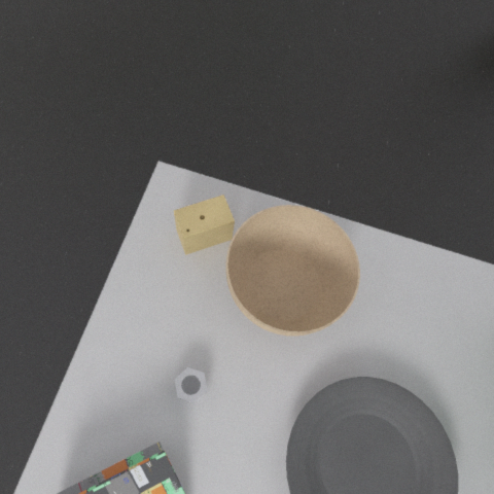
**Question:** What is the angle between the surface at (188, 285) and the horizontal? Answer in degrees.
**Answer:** 0 deg.

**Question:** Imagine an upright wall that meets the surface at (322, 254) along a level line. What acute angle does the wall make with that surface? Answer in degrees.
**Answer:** 33 deg.

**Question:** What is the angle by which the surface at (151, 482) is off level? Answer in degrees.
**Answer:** 39 deg.

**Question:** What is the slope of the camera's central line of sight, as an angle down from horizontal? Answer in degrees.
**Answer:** 69 deg.

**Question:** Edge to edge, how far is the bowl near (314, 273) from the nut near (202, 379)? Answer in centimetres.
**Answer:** 8.9cm.

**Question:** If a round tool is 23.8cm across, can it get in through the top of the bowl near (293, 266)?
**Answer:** No.

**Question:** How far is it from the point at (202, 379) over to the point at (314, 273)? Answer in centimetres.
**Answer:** 21.5cm.

